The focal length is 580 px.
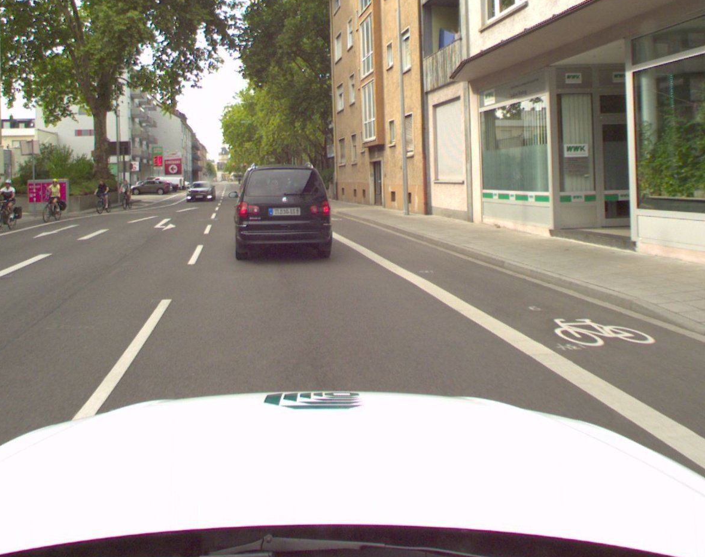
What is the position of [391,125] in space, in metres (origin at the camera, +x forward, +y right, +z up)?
(22.35, 1.48, 5.94)

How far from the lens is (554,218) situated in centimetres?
1194

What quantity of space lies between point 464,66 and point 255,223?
6.76 m

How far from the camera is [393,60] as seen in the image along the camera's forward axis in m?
21.1

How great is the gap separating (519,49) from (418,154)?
8.10 m

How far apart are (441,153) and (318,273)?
10.1 m

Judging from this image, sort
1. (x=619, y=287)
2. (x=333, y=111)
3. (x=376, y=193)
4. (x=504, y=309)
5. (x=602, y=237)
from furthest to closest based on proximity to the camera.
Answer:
(x=333, y=111)
(x=376, y=193)
(x=602, y=237)
(x=619, y=287)
(x=504, y=309)

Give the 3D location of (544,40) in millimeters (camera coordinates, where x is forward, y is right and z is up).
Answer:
(10520, 3547, 4369)

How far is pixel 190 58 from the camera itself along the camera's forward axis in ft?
150

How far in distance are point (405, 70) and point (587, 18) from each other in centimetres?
1125

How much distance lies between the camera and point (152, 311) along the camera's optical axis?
660 centimetres

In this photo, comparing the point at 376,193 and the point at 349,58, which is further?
the point at 349,58

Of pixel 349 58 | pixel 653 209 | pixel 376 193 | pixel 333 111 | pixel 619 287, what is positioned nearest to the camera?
pixel 619 287

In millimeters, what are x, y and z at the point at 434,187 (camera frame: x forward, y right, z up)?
(18343, 2497, 2871)

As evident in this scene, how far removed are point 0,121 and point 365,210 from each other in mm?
20889

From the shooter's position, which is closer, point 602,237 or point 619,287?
point 619,287

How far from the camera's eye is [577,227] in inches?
471

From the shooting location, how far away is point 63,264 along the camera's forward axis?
10574mm

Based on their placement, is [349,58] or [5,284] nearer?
[5,284]

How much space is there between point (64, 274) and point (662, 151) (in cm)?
961

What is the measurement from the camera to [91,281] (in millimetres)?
8550

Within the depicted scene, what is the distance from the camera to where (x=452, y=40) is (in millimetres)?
17094

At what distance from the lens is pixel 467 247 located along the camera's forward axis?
36.7 feet
